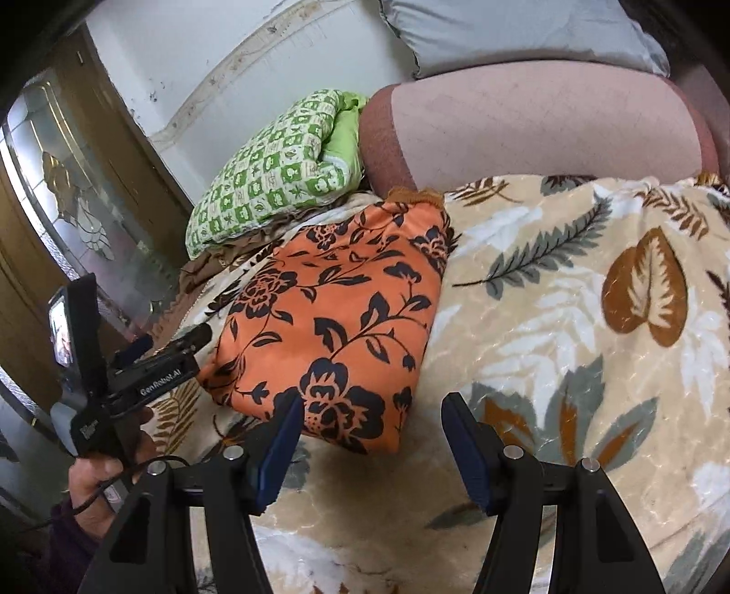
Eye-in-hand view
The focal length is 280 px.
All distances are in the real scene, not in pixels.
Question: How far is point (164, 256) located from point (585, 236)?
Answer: About 48.7 inches apart.

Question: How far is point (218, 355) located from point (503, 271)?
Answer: About 11.5 inches apart.

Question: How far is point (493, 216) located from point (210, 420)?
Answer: About 16.6 inches apart.

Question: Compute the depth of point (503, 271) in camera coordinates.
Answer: Estimated at 10.0 inches.

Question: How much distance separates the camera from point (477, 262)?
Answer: Maybe 10.6 inches.

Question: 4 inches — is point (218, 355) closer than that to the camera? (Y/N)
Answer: N

